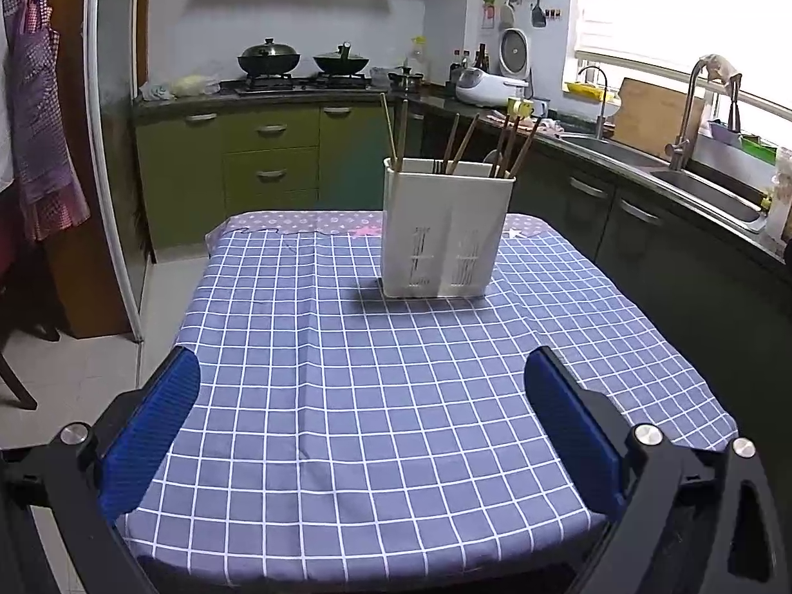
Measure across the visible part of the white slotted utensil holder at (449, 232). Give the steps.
True size ~ 14.3 cm
Opposite edges: (381, 228), (502, 234)
Size in the image = sqrt((502 - 381)**2 + (234 - 228)**2) = 121 px
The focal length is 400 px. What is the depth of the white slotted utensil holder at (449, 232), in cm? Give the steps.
Distance = focal length * true size / size in the image = 400 * 14.3 / 121 = 47.3 cm
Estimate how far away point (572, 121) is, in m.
1.516
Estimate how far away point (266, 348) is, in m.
0.388
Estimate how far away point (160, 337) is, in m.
1.393
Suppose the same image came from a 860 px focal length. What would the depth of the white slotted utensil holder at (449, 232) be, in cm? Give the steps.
Distance = focal length * true size / size in the image = 860 * 14.3 / 121 = 101.6 cm
